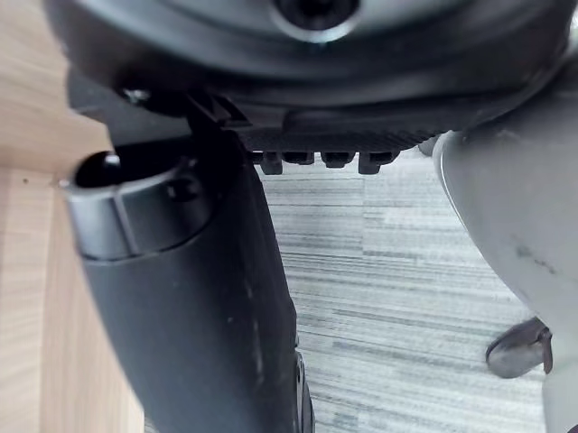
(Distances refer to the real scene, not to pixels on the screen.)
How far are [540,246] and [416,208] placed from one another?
17.34 inches

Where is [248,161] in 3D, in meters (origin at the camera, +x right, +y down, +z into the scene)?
(-0.011, -0.014, 0.063)

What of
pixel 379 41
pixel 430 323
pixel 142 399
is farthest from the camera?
pixel 430 323

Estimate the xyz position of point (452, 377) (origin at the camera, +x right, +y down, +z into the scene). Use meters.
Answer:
(0.285, 0.282, 0.485)

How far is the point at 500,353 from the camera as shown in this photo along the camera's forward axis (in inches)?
18.07

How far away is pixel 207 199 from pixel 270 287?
31 millimetres

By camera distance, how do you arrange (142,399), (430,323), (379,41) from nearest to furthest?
(379,41) < (142,399) < (430,323)

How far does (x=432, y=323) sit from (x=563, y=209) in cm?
48.5

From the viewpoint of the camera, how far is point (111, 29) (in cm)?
3.9

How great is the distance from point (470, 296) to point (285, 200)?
39.6cm

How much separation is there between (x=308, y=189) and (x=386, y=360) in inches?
14.58

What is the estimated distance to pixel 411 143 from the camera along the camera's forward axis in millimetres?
75

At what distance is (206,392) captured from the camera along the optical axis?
2.44 inches

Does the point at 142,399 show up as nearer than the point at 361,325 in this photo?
Yes

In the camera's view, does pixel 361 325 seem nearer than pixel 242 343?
No

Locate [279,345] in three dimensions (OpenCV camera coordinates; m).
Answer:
(-0.004, 0.033, 0.072)

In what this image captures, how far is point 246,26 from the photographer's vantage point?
0.125 ft

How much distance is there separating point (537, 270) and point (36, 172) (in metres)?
0.70

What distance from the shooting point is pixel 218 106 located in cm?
5.1

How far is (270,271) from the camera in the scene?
0.07 m

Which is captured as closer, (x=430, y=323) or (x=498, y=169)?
(x=498, y=169)

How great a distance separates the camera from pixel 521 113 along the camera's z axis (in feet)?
0.28

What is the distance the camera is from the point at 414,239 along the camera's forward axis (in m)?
0.51
